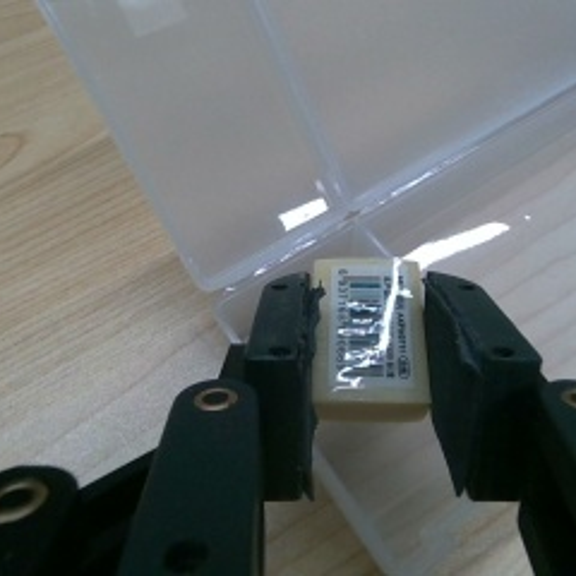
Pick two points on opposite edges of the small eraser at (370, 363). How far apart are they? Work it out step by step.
Actual size ≈ 2.9 cm
Opposite edges: (370, 260), (370, 421)
Size in the image = 421 − 260 = 161 px
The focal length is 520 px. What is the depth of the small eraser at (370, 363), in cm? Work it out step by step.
Distance from the camera = focal length × actual size / size in the image = 520 × 2.9 / 161 = 9.4 cm
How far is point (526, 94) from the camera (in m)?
0.159
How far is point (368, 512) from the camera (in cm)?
11.8
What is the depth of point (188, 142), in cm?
11.6
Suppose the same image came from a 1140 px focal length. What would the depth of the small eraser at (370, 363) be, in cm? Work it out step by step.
Distance from the camera = focal length × actual size / size in the image = 1140 × 2.9 / 161 = 20.5 cm
